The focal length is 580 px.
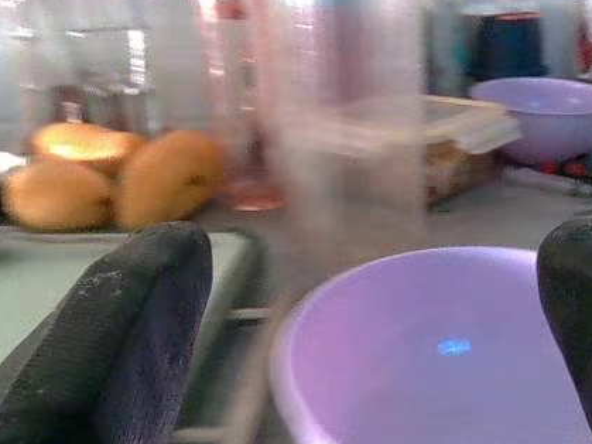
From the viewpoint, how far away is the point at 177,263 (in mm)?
83

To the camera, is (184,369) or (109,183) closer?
(184,369)

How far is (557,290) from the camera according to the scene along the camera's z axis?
92mm

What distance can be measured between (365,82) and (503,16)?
379 millimetres

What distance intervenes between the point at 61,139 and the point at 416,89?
33.6cm

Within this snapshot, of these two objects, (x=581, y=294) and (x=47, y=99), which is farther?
(x=47, y=99)

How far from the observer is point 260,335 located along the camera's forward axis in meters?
0.29

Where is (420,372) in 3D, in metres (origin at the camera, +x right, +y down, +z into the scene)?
(0.050, 0.061, 0.229)

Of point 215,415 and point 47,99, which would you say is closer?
point 215,415

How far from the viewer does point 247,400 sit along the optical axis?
9.26 inches

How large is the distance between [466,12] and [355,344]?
0.51m

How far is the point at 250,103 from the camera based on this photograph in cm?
45.3

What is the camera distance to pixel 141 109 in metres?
0.59

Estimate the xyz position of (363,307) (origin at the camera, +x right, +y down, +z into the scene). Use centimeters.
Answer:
(2.7, 3.4, 22.8)

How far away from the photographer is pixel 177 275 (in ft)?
0.27

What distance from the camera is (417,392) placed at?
224 millimetres

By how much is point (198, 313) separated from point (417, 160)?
0.27 metres

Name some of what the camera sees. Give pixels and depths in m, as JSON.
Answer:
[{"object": "purple bowl", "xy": [450, 378], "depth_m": 0.228}]
